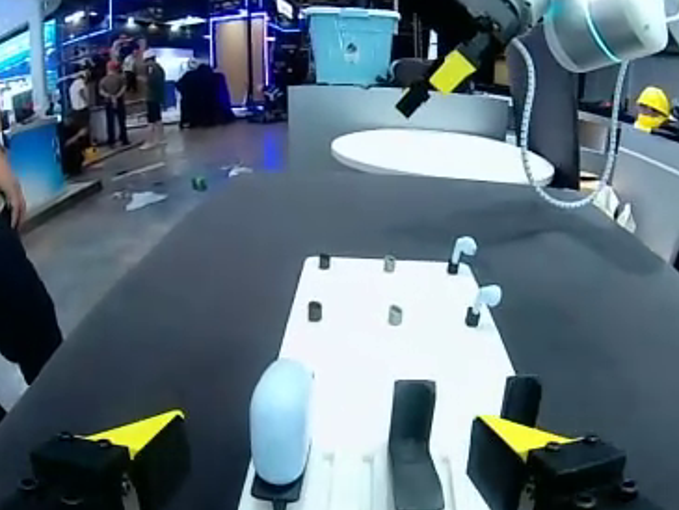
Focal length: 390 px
When you look at this picture and think about how far things are from the camera, which would you say is nearer, the surface at x=216, y=86 or the surface at x=80, y=138?
The surface at x=80, y=138

Could you work out the distance between the surface at x=160, y=213 and the surface at x=80, y=138? In m, please.
About 2.20m

What's the depth to the surface at x=220, y=51? In m, please.
About 5.19m

Tell me the distance from the viewpoint to the surface at x=13, y=153. In m, please.
About 2.09m

I want to know how far the surface at x=605, y=38 is from the camera. In m, please.
About 0.34m

Is the surface at x=369, y=159 nearer the camera than the surface at x=160, y=213, or is it the reverse?
The surface at x=369, y=159

Calculate the distance from the surface at x=605, y=38 to the surface at x=369, y=159. In m, please.
About 0.64m

